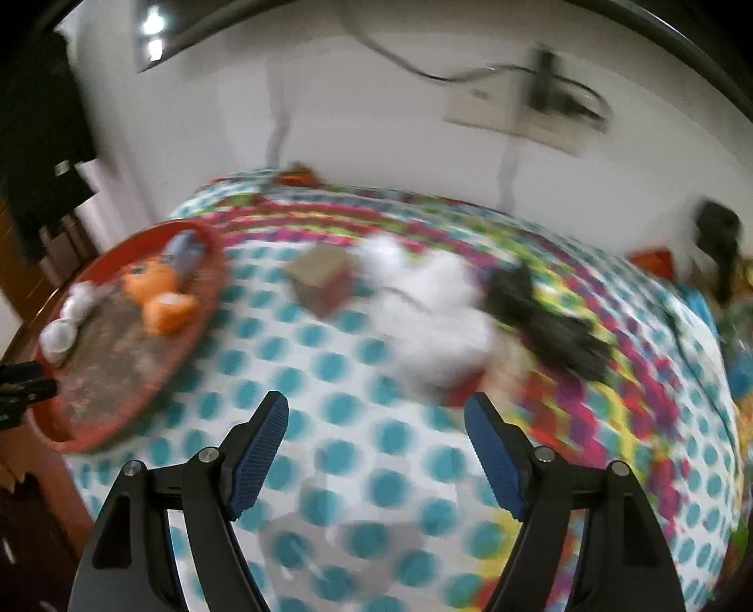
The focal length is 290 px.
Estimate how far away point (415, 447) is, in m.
0.167
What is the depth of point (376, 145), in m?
0.351
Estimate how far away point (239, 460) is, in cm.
6.9
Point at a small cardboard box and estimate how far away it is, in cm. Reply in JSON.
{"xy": [320, 275], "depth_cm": 21.0}
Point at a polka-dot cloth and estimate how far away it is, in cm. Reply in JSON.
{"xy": [375, 511], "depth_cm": 14.1}
